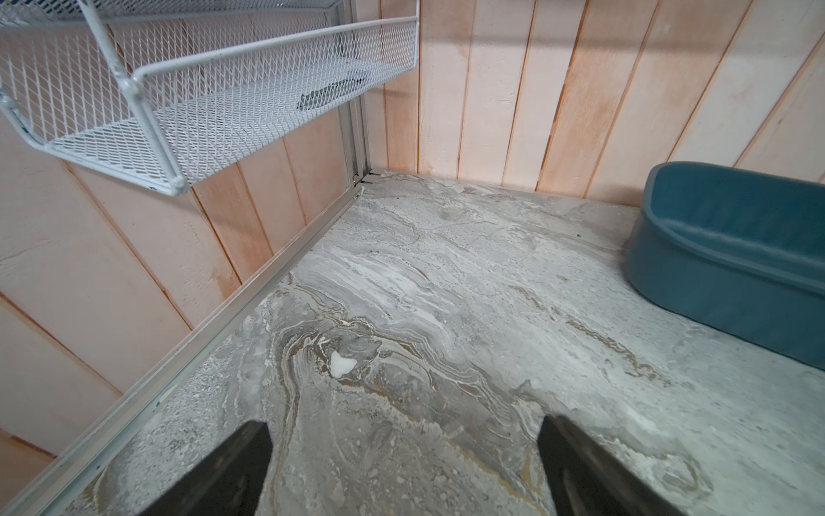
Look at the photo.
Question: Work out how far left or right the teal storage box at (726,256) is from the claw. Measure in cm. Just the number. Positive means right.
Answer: 22.2

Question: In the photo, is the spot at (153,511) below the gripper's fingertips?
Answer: yes

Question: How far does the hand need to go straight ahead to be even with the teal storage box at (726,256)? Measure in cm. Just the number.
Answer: 11.7

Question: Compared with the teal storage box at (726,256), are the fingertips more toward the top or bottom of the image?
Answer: bottom

